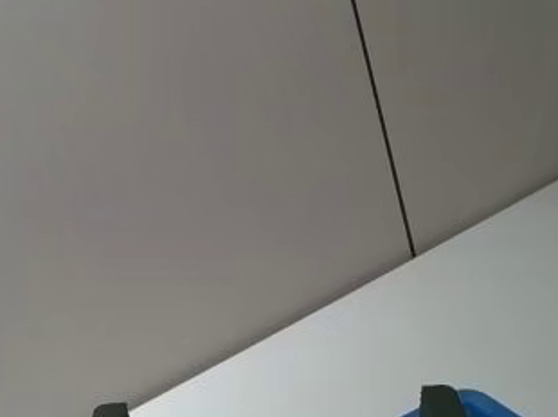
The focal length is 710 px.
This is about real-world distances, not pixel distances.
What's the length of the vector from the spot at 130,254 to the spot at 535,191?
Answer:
Approximately 42.2 cm.
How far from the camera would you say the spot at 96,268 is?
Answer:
Approximately 52.7 cm.
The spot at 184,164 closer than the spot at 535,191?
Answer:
Yes.
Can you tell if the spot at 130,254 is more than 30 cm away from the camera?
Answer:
Yes.
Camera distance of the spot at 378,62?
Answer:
Approximately 61.0 cm.
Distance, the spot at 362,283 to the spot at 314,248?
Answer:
Approximately 6.4 cm.
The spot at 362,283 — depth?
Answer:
Approximately 65.1 cm.
